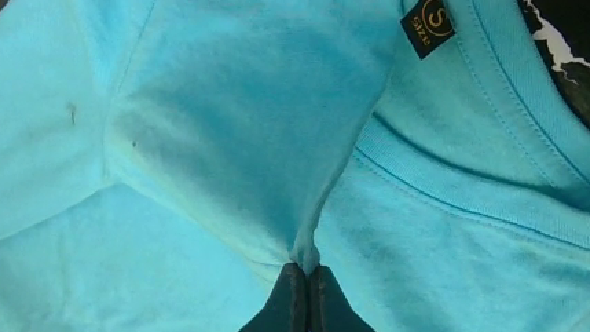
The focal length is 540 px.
How wide is the small black neck label, so I know how far to open the claw? (Unit: cm) Answer in JSON.

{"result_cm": 1.5}

Next, the distance between the turquoise cloth at (x=146, y=138) and the small black neck label at (x=427, y=25). (Unit: cm) Answer in JSON.

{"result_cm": 12.8}

Tell me the distance from the camera to the turquoise cloth at (x=146, y=138). (Unit: cm) Answer in JSON.

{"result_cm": 23.5}

